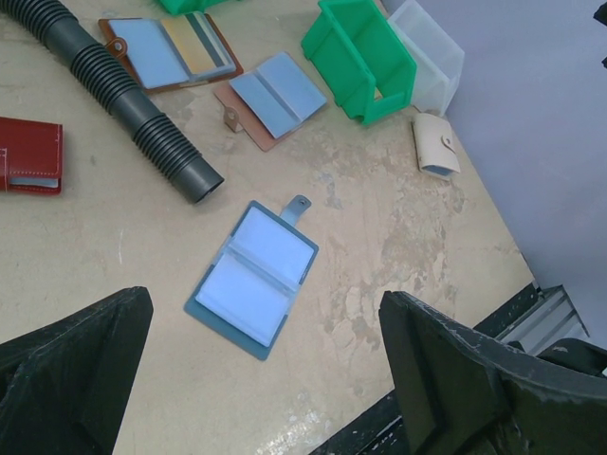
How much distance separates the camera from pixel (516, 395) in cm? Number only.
6.6
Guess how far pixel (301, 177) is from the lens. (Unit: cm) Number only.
55.4
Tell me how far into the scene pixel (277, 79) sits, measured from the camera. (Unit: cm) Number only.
57.2
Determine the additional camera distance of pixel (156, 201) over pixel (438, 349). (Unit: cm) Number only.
34.2
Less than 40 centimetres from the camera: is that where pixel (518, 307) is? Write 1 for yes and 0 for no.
0
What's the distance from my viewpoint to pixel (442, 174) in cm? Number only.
71.3
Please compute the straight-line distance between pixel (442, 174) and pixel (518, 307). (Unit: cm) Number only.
25.5
